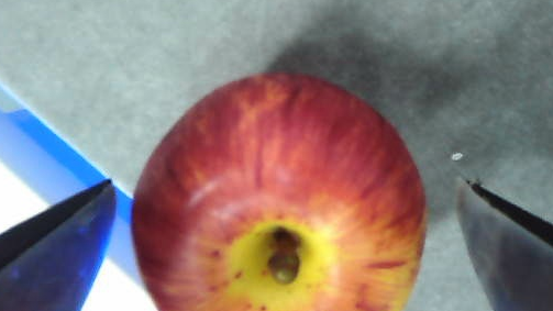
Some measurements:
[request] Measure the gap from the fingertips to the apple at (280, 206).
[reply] Distance from the claw tips to the apple at (280, 206) is estimated at 3 centimetres.
